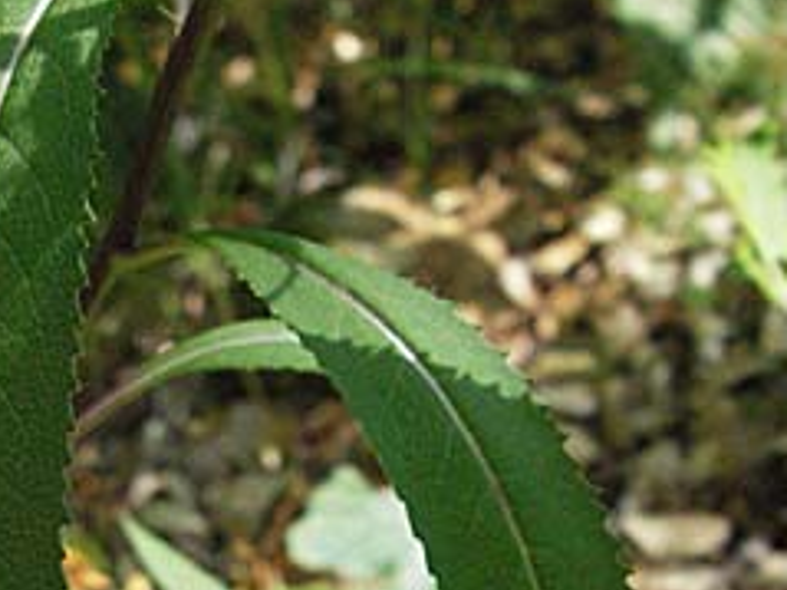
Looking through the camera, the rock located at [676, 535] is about 71.8cm away.
